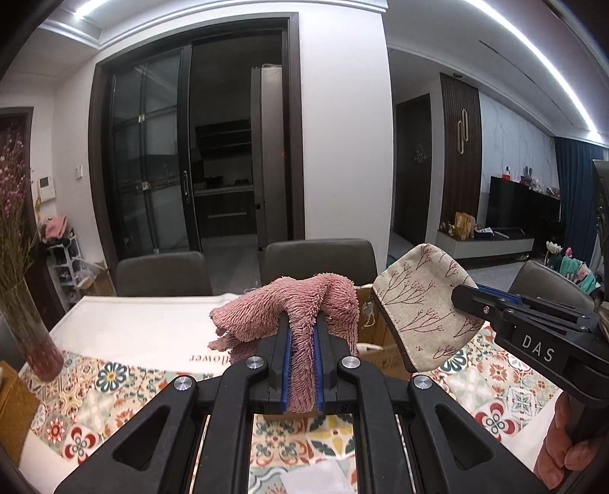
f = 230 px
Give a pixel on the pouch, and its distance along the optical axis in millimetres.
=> (x=419, y=300), 171 mm
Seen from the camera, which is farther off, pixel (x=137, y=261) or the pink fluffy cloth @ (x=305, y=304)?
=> Pixel (x=137, y=261).
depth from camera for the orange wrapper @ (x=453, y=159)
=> Can't see any orange wrapper.
